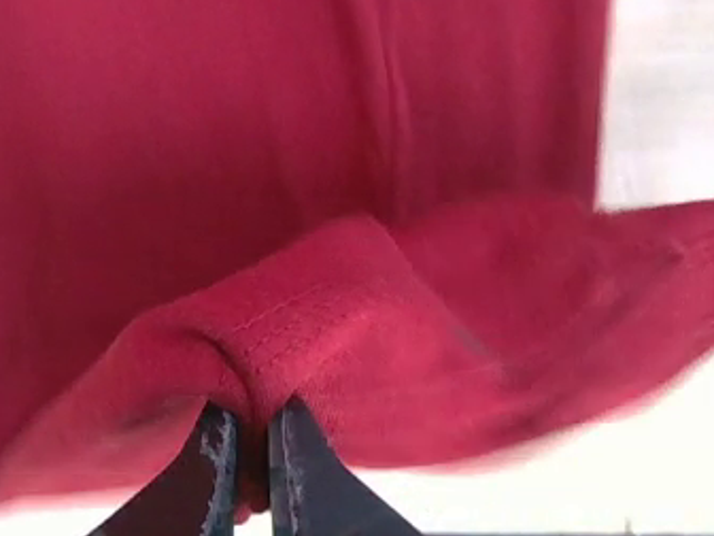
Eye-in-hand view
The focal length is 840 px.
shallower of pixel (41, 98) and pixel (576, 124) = pixel (41, 98)
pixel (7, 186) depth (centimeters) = 21.6
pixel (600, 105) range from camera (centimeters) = 30.6
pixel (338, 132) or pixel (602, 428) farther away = pixel (602, 428)
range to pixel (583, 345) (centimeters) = 21.5
